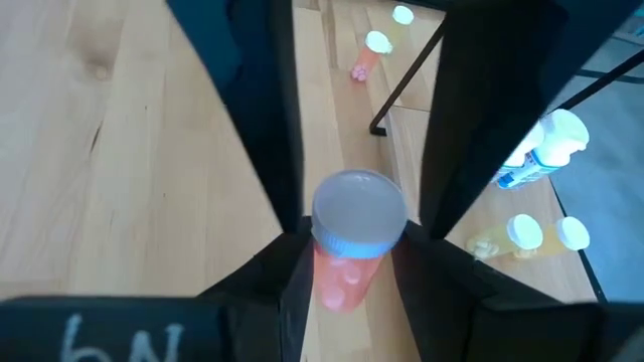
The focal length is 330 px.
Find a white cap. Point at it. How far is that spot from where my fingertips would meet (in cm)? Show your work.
Where the fingertips would meet: pixel (352, 234), depth ~ 10.9 cm
White cap: pixel (358, 217), depth ~ 9.2 cm
Forward = object depth - fingertip depth = 9.2 - 10.9 = -1.7 cm
Right of the fingertips ~ 0.0 cm
Down from the fingertips ~ -0.8 cm
Distance = sqrt(forward**2 + right**2 + down**2) = sqrt((-1.7)**2 + 0.0**2 + (-0.8)**2) = 1.9 cm
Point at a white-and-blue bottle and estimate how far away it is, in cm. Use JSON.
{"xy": [567, 137], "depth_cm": 28.0}
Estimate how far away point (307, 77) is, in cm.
39.5
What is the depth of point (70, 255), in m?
0.24
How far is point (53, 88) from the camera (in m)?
0.30
